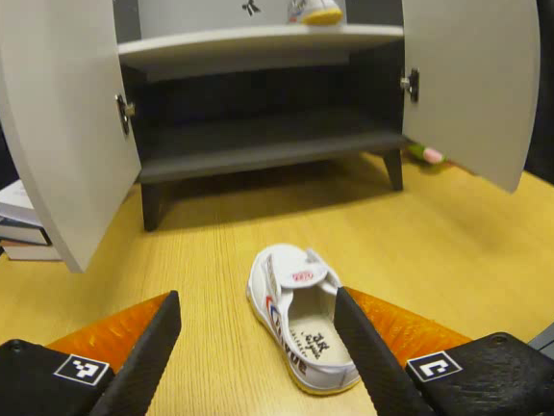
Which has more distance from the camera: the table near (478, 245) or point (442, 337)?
table near (478, 245)
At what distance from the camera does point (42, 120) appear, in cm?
17.6
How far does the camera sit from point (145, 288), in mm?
379
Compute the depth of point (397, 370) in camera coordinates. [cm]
8.4
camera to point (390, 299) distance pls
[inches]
13.1
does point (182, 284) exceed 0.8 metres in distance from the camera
nope
